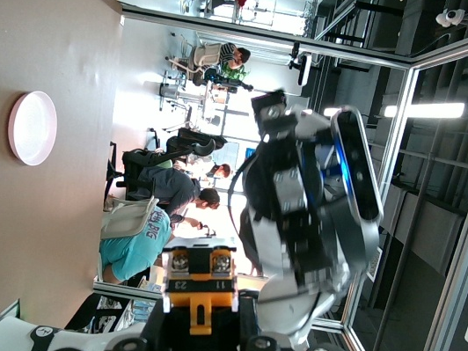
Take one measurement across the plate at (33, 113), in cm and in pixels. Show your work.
Real size ≈ 18.5 cm
Edges: (32, 91), (32, 164)
Size in the image = 164 − 91 = 73 px
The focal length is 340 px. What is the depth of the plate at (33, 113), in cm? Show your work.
Depth = focal length × real size / size in the image = 340 × 18.5 / 73 = 86.2 cm
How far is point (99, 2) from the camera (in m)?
1.15
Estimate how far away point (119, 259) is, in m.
2.02
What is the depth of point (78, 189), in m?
1.23
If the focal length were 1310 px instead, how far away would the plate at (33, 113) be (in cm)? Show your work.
Depth = focal length × real size / size in the image = 1310 × 18.5 / 73 = 332.0 cm
